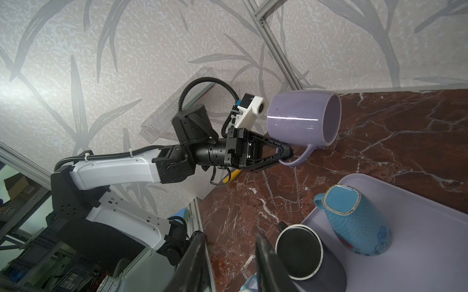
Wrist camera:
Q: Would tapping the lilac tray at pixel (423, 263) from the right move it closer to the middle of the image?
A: yes
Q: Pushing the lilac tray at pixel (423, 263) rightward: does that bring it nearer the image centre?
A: no
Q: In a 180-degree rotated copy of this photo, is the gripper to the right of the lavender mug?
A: yes
